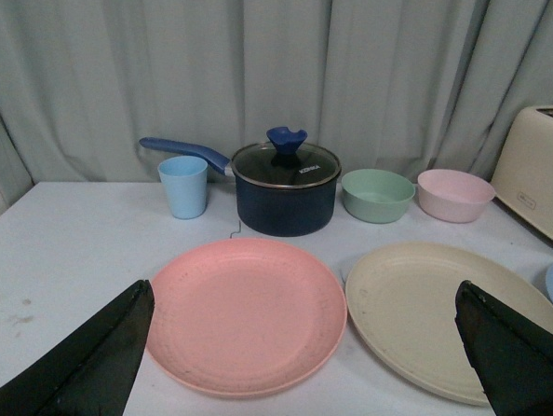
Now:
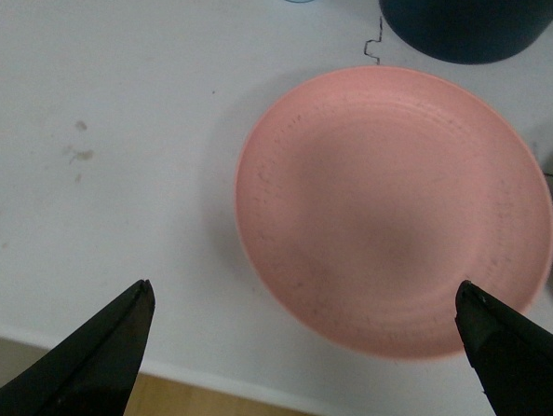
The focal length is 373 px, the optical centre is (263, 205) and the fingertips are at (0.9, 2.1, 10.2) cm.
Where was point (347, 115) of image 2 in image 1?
[218, 269]
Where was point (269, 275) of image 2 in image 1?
[167, 368]
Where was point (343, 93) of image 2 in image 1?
[214, 257]
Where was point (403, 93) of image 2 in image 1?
[252, 252]
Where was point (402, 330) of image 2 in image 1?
[262, 386]
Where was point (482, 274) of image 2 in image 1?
[315, 343]
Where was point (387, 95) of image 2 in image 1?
[242, 255]
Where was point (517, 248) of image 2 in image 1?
[332, 323]
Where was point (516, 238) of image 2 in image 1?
[332, 318]
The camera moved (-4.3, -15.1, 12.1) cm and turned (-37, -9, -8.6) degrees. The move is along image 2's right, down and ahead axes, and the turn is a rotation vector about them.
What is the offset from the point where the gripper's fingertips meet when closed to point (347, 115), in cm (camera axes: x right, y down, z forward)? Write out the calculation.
Same point in image 1: (218, 269)
Lens distortion: small
Without the rotation = (218, 269) rotated by (37, 9, 8.6) degrees = (287, 10)
Parallax in y = 10 − 115 = -105 px
Pixels from centre = 10 − 205 = -195 px
Depth = (focal length × move down − pixels from centre × move ahead) ÷ parallax = (373 × (-15.1) − (-195) × 12.1) ÷ (-105) = (-5632.3 − (-2359.5)) ÷ (-105) = -3272.8 ÷ (-105) = 31.2 cm
Right of the camera = (x − centre x) × depth ÷ focal length = (347 − 263) × 31.2 ÷ 373 = 7.0 cm
Down from the camera = (y − centre y) × depth ÷ focal length = (115 − 205) × 31.2 ÷ 373 = -7.5 cm
From the fingertips = (right, down, depth) − fingertips = (7.0, -7.5, 31.2) − (0.9, 2.1, 10.2) = (6.1, -9.6, 21.0) cm
Between the fingers? no
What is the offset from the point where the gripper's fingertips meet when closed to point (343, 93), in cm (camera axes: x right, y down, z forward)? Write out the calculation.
Same point in image 1: (214, 257)
Lens distortion: small
Without the rotation = (214, 257) rotated by (37, 9, 8.6) degrees = (284, -6)
Parallax in y = -6 − 93 = -99 px
Pixels from centre = -6 − 205 = -211 px
Depth = (focal length × move down − pixels from centre × move ahead) ÷ parallax = (373 × (-15.1) − (-211) × 12.1) ÷ (-99) = (-5632.3 − (-2553.1)) ÷ (-99) = -3079.2 ÷ (-99) = 31.1 cm
Right of the camera = (x − centre x) × depth ÷ focal length = (343 − 263) × 31.1 ÷ 373 = 6.7 cm
Down from the camera = (y − centre y) × depth ÷ focal length = (93 − 205) × 31.1 ÷ 373 = -9.3 cm
From the fingertips = (right, down, depth) − fingertips = (6.7, -9.3, 31.1) − (0.9, 2.1, 10.2) = (5.8, -11.4, 20.9) cm
Between the fingers? no
